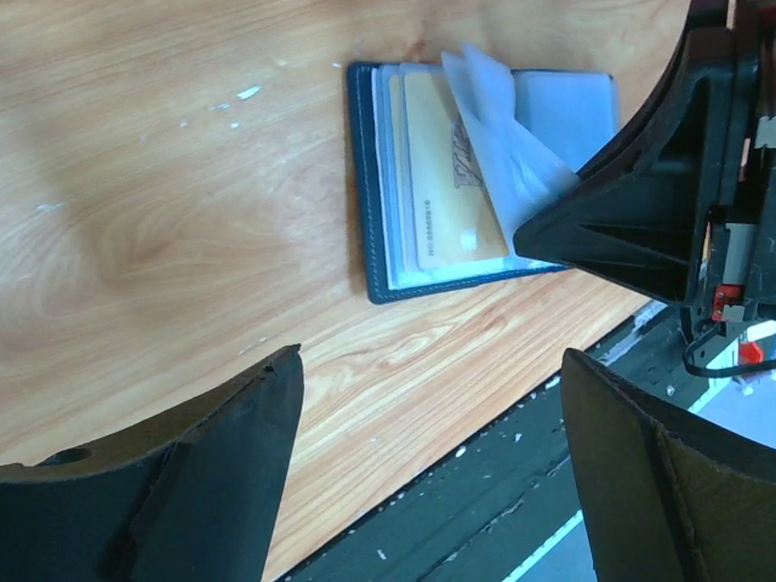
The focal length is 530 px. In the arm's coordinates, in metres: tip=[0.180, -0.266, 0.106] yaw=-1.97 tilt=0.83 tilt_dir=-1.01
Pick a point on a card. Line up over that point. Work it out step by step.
Card: at (458, 237)
Spot straight below the gripper: (310, 288)
Gap right in the image ≈ 0.069 m
Gap up in the image ≈ 0.021 m
Image right, in the arm's axes = (cos(yaw), sin(yaw)) = (cos(-1.97), sin(-1.97)) = (-0.389, -0.921)
Image up, in the arm's axes = (-sin(yaw), cos(yaw)) = (0.921, -0.389)
Move = gap right × image right + gap up × image up = 0.069 × (-0.389, -0.921) + 0.021 × (0.921, -0.389) = (-0.008, -0.072) m
New position = tip + move = (0.180, -0.266) + (-0.008, -0.072) = (0.172, -0.338) m
Distance to move = √((-0.008)² + (-0.072)²) = 0.072 m
Already lined up (within 0.02 m)? 0.072 ≥ 0.02, so no
